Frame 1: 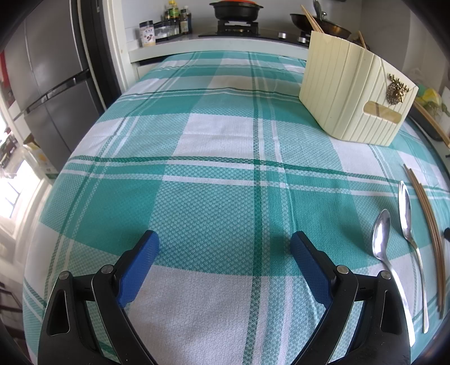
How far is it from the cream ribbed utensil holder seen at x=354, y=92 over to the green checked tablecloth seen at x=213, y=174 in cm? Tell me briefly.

Estimated: 17.6 centimetres.

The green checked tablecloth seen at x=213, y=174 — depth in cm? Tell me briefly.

14.6 centimetres or so.

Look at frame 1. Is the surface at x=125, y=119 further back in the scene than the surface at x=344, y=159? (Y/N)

Y.

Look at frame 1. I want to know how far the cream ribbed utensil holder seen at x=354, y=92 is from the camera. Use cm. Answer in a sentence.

The camera is 12.7 centimetres from the cream ribbed utensil holder seen at x=354, y=92.

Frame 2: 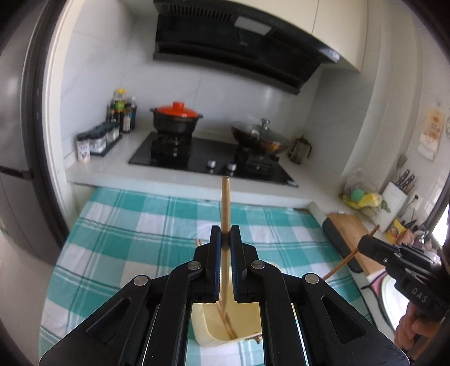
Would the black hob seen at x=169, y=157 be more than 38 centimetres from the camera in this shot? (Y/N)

Y.

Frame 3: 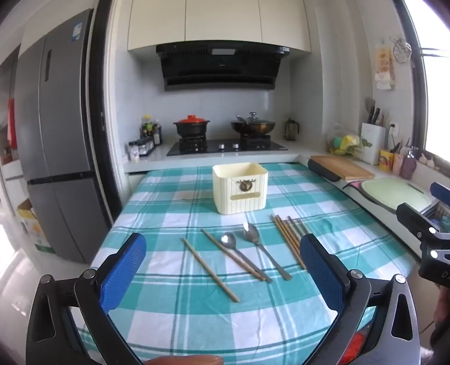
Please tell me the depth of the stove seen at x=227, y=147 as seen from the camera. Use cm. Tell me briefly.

About 116.3 centimetres.

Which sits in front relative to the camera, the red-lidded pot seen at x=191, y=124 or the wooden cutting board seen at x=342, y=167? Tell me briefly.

The wooden cutting board, it seems.

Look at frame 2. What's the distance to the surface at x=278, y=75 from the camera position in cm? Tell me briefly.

81.1 centimetres from the camera.

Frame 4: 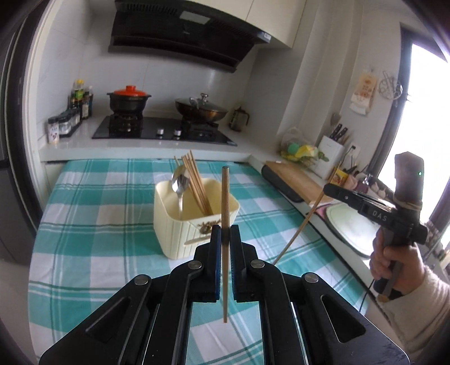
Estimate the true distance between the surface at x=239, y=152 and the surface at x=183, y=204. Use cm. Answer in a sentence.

It's about 54.6 centimetres.

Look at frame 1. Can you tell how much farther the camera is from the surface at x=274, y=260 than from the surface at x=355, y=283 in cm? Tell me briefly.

Around 5.3 centimetres deeper.

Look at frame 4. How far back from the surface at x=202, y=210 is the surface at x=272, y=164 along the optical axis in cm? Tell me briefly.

Around 38.8 centimetres deeper.

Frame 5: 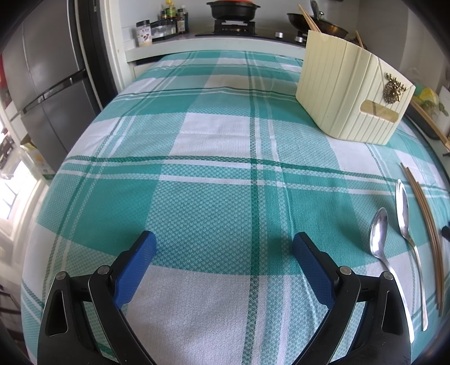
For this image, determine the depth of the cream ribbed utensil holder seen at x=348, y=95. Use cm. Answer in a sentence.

It's about 13.3 centimetres away.

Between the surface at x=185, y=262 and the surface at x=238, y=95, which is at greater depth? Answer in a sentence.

The surface at x=238, y=95 is the more distant one.

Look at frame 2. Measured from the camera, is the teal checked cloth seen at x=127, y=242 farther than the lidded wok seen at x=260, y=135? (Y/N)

N.

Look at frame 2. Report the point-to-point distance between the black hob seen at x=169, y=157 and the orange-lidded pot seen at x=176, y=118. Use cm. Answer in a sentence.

They're about 16.7 centimetres apart.

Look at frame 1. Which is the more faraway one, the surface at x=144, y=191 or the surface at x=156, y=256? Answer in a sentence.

The surface at x=144, y=191 is the more distant one.

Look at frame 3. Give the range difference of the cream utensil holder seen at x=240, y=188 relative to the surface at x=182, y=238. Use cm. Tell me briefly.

by 8.0 centimetres

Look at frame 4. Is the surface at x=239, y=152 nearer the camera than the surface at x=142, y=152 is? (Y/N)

N.

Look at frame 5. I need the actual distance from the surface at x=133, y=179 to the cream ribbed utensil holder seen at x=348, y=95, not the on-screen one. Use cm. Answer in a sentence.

They're about 23.8 centimetres apart.

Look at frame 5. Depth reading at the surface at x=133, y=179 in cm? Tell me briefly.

Somewhere near 14.1 centimetres.

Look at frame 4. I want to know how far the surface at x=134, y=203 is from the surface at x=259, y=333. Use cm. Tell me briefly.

Approximately 44.8 centimetres.

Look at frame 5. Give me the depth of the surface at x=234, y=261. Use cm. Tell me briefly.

10.3 centimetres.

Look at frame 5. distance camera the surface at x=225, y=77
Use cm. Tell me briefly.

Estimated at 28.7 centimetres.

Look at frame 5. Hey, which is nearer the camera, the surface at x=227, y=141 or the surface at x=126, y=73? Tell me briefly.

The surface at x=227, y=141, it seems.

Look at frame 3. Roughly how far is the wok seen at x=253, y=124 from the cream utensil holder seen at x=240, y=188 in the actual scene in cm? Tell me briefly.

Best guess: 68.9 centimetres.

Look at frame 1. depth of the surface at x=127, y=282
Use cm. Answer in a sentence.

The surface at x=127, y=282 sits about 6.2 centimetres away.

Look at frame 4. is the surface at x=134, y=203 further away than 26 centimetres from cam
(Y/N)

Y.

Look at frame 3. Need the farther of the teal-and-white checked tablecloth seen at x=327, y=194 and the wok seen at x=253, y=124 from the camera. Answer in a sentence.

The wok sits farther back.

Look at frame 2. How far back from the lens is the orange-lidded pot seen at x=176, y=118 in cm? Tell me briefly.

64.9 centimetres or so.

